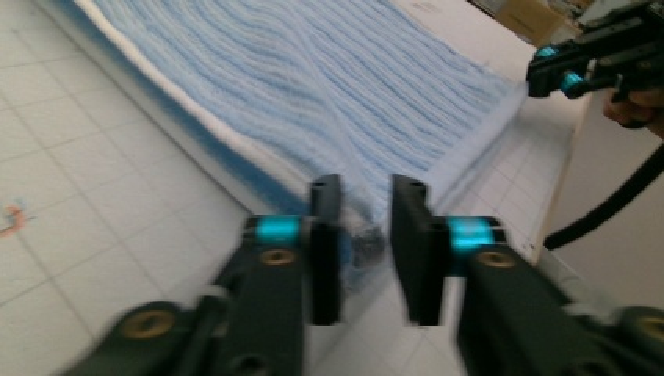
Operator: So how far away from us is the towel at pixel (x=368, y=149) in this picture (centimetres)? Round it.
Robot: about 19 centimetres
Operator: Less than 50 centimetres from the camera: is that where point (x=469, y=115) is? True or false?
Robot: true
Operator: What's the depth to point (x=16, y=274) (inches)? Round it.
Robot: about 4 inches
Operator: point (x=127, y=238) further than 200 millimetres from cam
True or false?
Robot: false
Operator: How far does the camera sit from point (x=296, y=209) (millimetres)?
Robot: about 126 millimetres
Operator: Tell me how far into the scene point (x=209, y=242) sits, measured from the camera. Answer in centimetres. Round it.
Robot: about 12 centimetres
